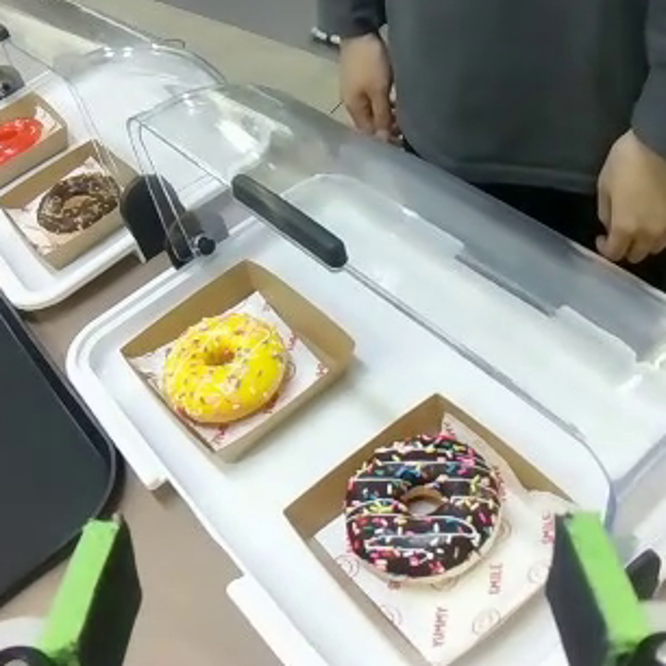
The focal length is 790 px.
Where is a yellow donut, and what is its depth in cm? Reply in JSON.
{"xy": [227, 366], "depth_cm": 55.3}
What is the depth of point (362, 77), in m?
0.828
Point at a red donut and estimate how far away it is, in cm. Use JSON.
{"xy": [18, 133], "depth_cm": 89.0}
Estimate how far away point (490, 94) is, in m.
0.663
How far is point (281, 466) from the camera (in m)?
0.524
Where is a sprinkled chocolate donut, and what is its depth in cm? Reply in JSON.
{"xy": [429, 469], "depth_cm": 45.5}
